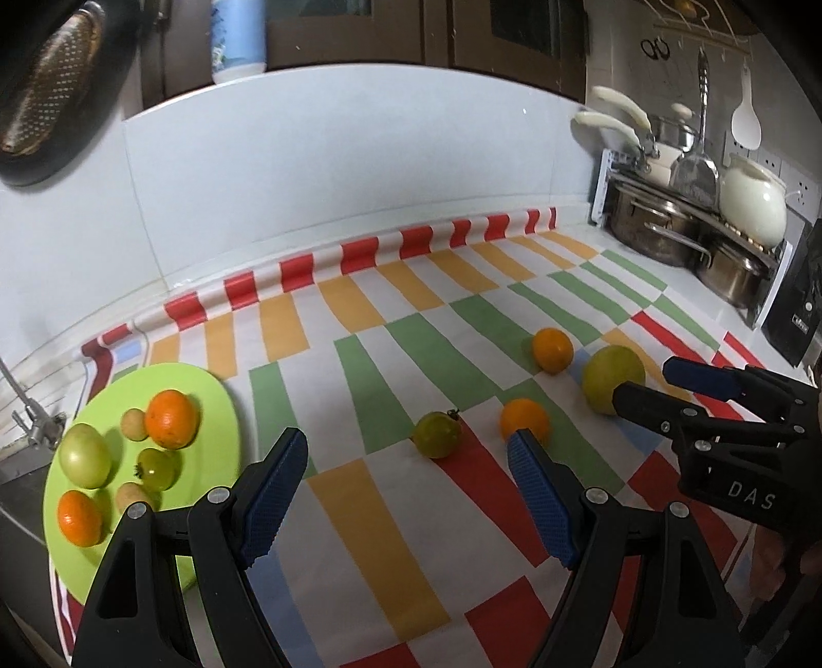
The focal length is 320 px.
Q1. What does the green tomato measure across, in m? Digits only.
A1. 0.030

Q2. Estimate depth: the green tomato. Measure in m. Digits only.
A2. 0.174

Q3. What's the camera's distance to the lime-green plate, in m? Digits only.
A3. 0.188

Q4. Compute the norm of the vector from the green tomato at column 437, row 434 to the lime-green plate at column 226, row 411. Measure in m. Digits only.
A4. 0.142

